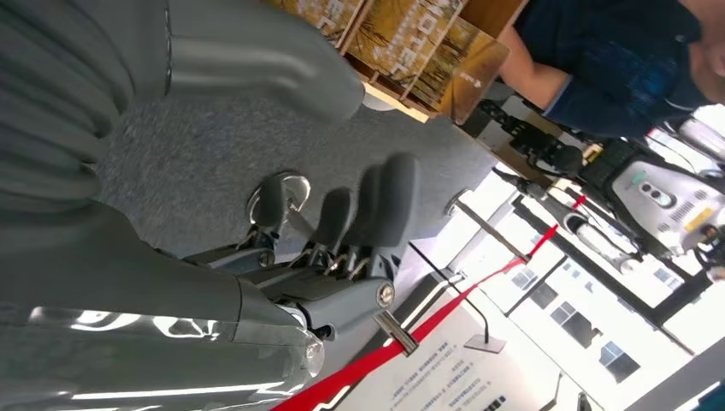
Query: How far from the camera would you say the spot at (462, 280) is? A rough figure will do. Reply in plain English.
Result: The spot at (462, 280) lies at roughly 5.57m from the camera.
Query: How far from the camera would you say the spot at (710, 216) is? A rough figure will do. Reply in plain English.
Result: The spot at (710, 216) lies at roughly 1.41m from the camera.
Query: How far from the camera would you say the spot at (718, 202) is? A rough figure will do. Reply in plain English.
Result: The spot at (718, 202) lies at roughly 1.41m from the camera.
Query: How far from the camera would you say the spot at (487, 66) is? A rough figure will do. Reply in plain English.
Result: The spot at (487, 66) lies at roughly 0.23m from the camera.
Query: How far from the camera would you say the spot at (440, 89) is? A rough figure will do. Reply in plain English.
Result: The spot at (440, 89) lies at roughly 0.25m from the camera.
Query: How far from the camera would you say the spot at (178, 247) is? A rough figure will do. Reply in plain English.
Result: The spot at (178, 247) lies at roughly 1.47m from the camera.
